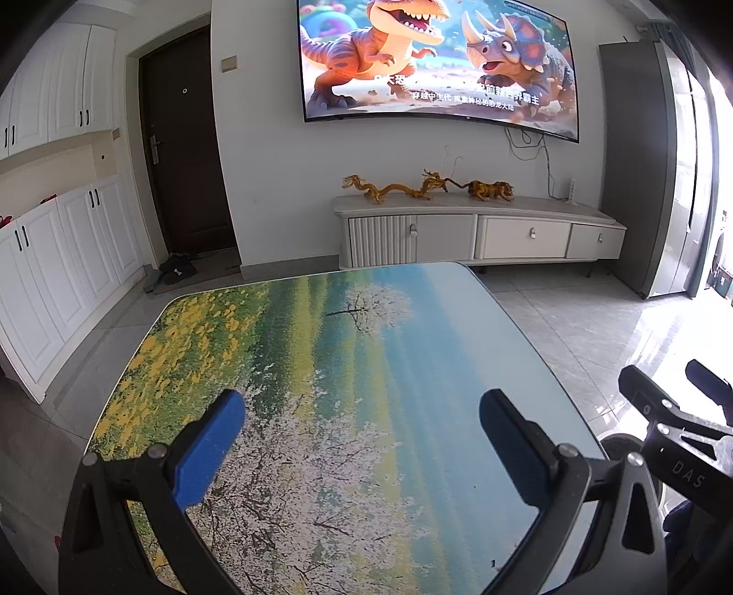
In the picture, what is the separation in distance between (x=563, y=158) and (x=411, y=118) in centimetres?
100.1

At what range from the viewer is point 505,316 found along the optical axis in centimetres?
36.0

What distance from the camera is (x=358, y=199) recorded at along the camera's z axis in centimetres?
123.9

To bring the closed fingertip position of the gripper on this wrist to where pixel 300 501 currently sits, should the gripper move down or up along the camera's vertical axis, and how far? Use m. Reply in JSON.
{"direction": "down", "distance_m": 0.119}

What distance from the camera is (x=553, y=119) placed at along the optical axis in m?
1.013

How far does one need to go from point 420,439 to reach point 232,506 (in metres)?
0.174

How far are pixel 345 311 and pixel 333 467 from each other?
0.229 metres

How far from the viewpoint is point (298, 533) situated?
15.8cm

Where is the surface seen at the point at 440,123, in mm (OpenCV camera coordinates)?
(384, -910, 1133)

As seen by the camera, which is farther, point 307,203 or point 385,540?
point 307,203

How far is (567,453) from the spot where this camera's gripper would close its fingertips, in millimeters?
95

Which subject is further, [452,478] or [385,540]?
[452,478]

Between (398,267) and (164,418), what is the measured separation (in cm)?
43.4

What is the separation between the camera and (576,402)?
0.687m

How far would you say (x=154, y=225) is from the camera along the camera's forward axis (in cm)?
178.3

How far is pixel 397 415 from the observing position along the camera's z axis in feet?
0.818

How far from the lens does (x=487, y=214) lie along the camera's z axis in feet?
3.744

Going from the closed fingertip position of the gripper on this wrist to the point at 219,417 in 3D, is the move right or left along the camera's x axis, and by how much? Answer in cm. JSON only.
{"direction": "left", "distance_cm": 4.9}

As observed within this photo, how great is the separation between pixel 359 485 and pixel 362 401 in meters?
0.089

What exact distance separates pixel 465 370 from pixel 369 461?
0.145m

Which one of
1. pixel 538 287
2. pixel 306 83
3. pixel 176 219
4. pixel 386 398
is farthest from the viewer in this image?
pixel 176 219

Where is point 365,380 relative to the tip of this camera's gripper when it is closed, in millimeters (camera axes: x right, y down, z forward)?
(3, 41, 159)

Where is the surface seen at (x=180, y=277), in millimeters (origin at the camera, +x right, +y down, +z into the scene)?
(-1255, -212, 1635)

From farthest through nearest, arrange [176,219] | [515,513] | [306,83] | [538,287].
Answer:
[176,219] → [538,287] → [306,83] → [515,513]

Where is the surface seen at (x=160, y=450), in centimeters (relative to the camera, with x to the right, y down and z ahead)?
(-6.1, 4.3, 6.0)

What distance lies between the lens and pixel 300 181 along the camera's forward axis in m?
1.275

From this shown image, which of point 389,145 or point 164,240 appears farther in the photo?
point 164,240
